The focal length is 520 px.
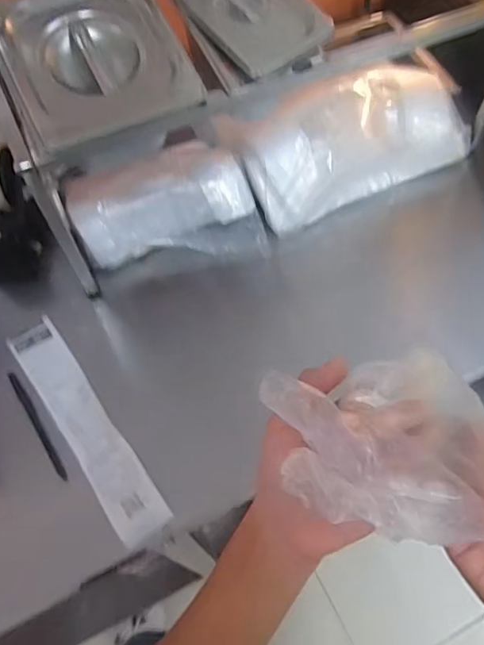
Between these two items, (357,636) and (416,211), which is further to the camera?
(357,636)

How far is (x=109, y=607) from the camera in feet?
3.589

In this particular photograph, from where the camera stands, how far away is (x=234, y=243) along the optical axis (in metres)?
0.700

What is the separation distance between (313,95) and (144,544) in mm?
581

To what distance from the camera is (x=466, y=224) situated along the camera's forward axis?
0.800 meters

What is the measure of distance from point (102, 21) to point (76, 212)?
21.8 cm

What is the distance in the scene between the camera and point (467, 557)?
29.9 cm

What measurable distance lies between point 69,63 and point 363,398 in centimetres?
43.6

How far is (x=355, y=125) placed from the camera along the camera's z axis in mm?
670

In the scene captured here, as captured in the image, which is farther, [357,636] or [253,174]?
[357,636]

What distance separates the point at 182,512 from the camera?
73.0 centimetres

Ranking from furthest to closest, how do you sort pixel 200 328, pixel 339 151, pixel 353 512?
pixel 200 328 → pixel 339 151 → pixel 353 512

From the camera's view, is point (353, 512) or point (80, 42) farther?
point (80, 42)

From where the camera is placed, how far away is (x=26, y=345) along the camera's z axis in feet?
2.069

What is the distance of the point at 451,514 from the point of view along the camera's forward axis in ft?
0.867

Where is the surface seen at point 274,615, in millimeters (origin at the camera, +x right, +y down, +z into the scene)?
(20, 177, 311)

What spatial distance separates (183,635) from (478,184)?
0.718 metres

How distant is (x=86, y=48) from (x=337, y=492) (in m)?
0.475

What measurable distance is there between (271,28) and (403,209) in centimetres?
36.1

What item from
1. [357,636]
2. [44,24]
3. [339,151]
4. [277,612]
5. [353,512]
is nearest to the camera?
[353,512]

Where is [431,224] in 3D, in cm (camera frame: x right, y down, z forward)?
(29.0, -14.9, 80.3)

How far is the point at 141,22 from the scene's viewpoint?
0.521 metres

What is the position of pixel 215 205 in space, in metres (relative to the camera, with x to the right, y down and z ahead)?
(-0.034, -0.149, 0.674)
